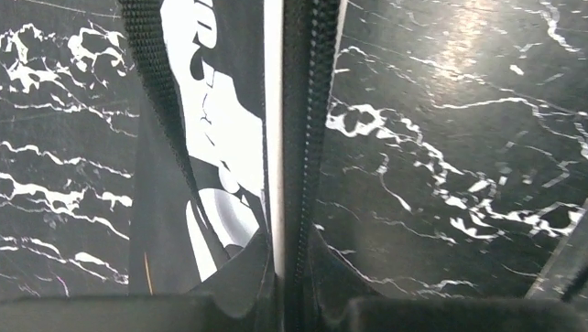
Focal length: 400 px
Q1. what depth is pixel (x=4, y=238) at
[centimetres] Return JSON.
A1. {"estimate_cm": 35.5}

Q2. Pixel (x=254, y=297) or pixel (x=34, y=209): which one is farther away from the camera? Return JSON.
A2. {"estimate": "pixel (x=34, y=209)"}

Q3. Identify whichever of pixel (x=92, y=29) and pixel (x=32, y=192) lies farther from the camera. Return JSON.
A3. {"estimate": "pixel (x=32, y=192)"}

Q4. Please estimate how far pixel (x=4, y=238) lies from pixel (x=482, y=208). [centimetres] Return JSON.
A4. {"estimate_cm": 40.9}

Q5. Are the camera and pixel (x=482, y=208) separated by more than 60 centimeters? Return JSON.
A5. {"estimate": false}

